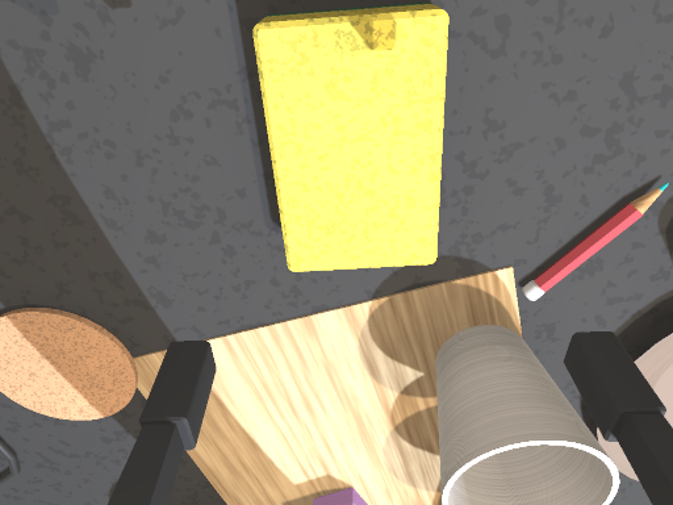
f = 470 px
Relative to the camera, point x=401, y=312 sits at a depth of 0.28 meters.
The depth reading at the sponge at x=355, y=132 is 0.19 meters.
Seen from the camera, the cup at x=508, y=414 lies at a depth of 0.22 meters.
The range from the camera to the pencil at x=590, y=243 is 0.25 meters.
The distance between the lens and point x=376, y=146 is 0.19 meters.
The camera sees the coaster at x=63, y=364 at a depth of 0.30 meters.
